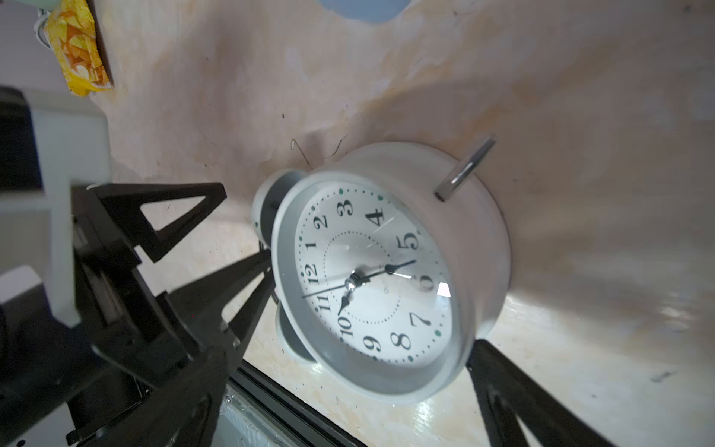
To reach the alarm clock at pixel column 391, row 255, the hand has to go right.
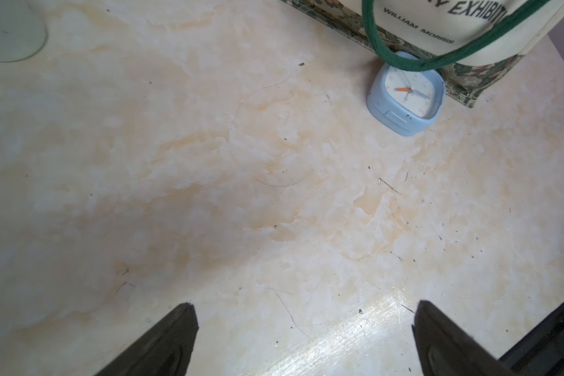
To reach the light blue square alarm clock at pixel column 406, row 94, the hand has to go right.
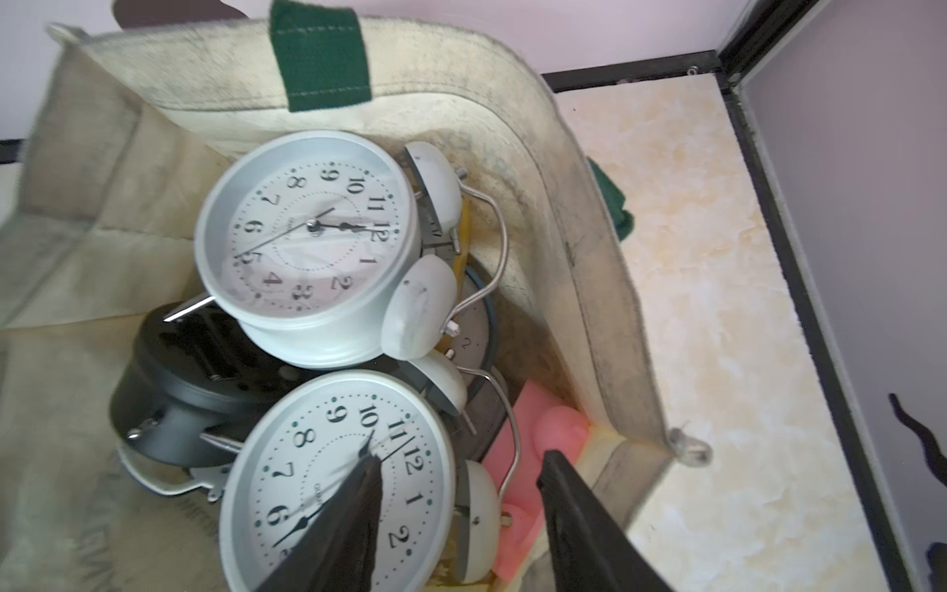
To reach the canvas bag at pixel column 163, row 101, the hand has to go left.
